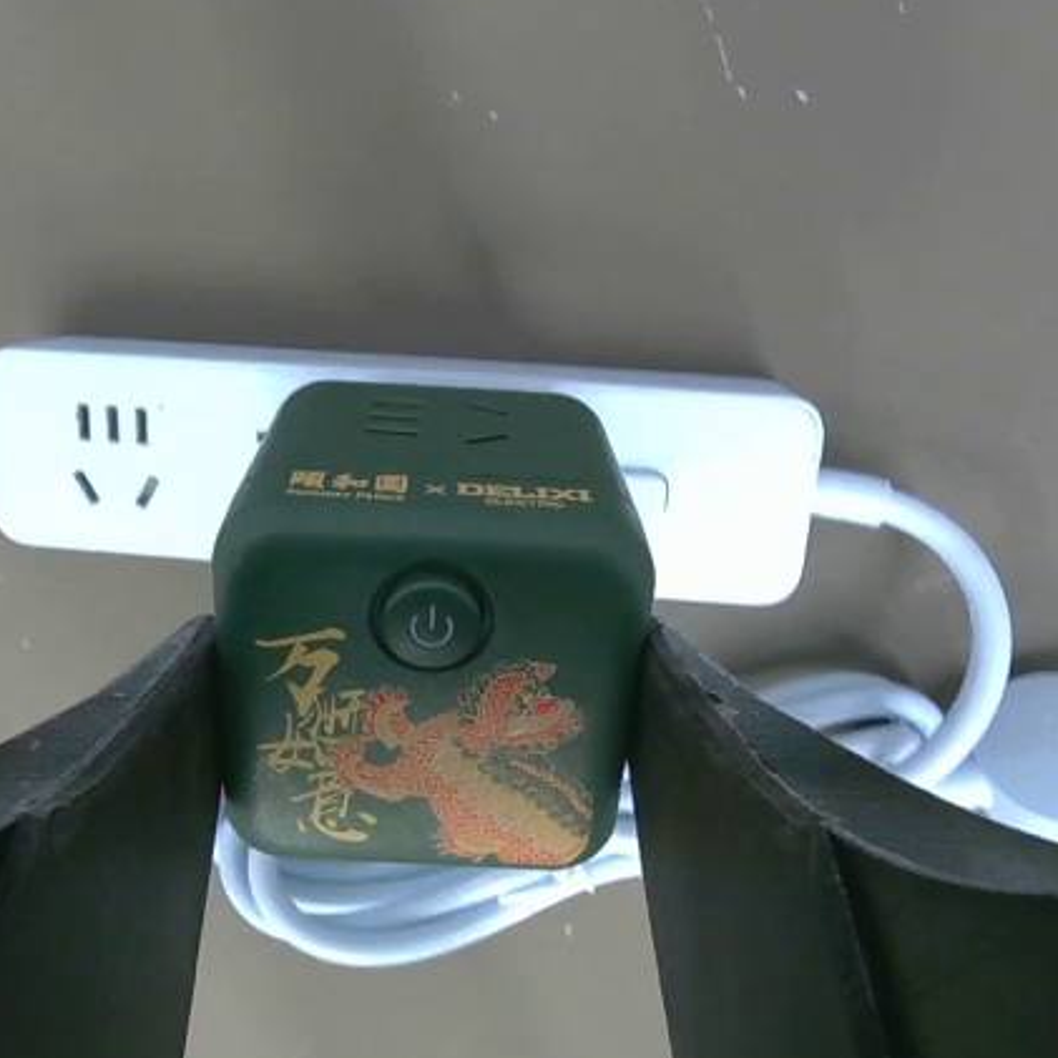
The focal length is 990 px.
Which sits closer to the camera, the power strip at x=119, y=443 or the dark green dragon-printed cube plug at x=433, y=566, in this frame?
dark green dragon-printed cube plug
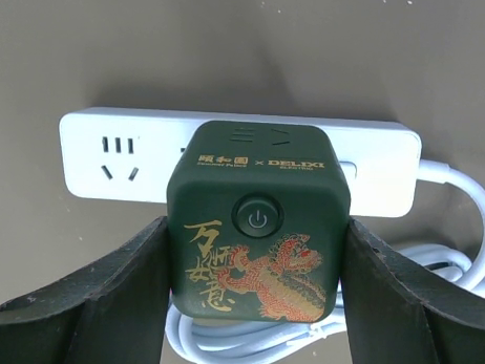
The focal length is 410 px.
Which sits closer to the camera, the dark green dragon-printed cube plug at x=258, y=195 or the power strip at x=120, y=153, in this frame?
dark green dragon-printed cube plug
